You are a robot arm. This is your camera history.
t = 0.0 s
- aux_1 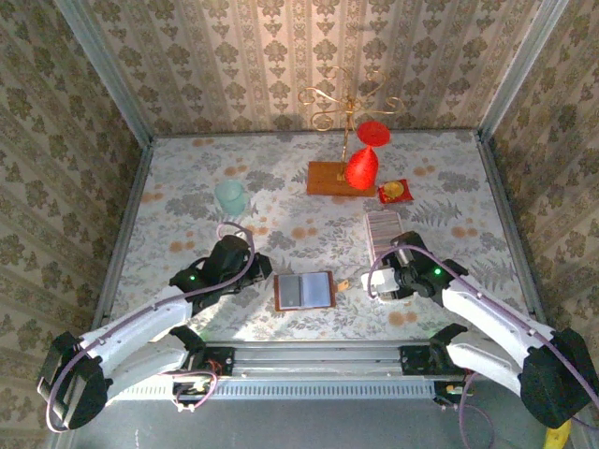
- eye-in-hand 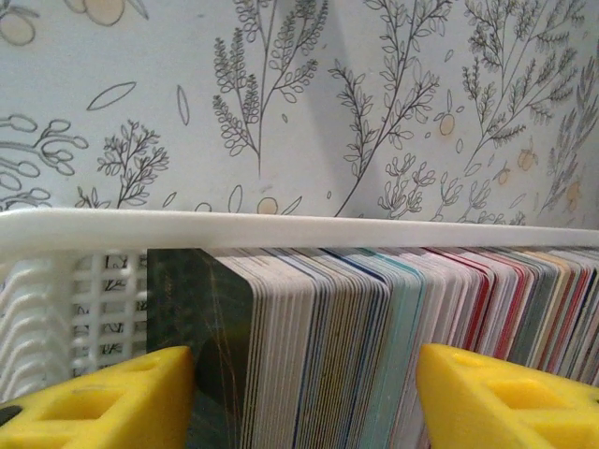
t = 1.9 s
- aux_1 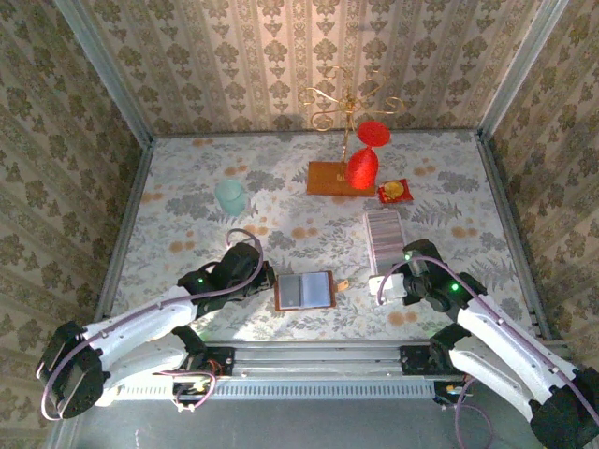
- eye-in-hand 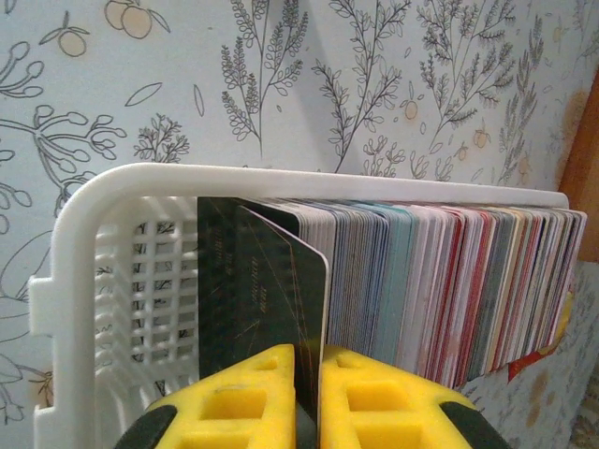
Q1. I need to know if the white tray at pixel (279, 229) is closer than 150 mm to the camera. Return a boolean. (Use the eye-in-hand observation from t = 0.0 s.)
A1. True

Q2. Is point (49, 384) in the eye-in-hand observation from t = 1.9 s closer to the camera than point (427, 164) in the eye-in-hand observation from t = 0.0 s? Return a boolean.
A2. True

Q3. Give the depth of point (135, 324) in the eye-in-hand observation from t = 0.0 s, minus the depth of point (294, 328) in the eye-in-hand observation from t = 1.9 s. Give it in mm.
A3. 31

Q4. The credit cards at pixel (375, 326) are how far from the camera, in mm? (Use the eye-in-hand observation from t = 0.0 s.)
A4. 89

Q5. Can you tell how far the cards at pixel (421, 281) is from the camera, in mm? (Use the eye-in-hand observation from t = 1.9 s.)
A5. 133

